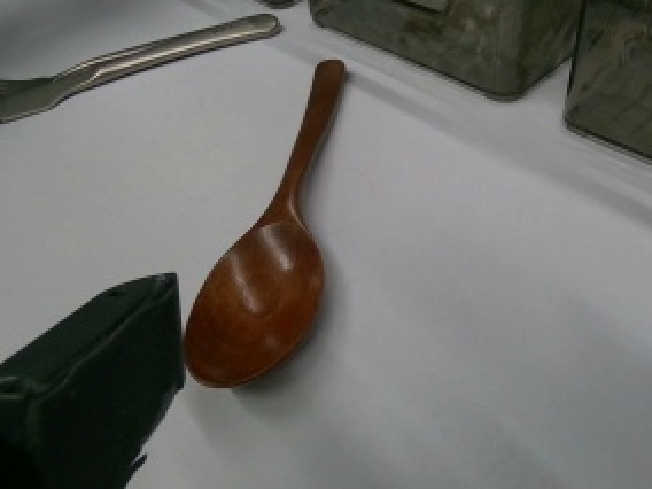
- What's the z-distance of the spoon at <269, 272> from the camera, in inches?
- 6.6 inches
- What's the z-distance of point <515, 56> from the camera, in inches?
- 8.1 inches
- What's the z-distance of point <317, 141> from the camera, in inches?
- 8.4 inches
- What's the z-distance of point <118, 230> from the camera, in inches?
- 8.3 inches
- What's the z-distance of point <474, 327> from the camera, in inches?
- 5.9 inches
